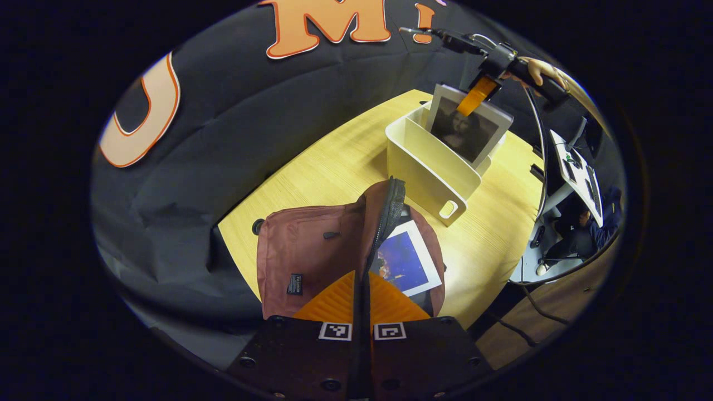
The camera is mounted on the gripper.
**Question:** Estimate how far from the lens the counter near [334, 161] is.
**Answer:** 558 mm

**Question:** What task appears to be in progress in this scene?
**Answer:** Moving items between a bag and a container.

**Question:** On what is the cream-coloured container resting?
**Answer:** The cream-coloured container is resting on the light wooden table.

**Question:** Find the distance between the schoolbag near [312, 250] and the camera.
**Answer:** 345 mm

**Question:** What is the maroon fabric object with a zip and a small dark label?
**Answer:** The maroon fabric object is a backpack.

